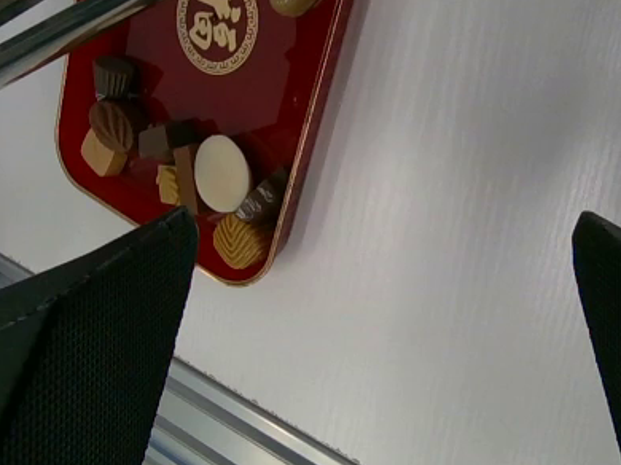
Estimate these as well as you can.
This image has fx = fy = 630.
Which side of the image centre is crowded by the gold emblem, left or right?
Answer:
left
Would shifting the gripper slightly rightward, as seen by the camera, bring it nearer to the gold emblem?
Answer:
no
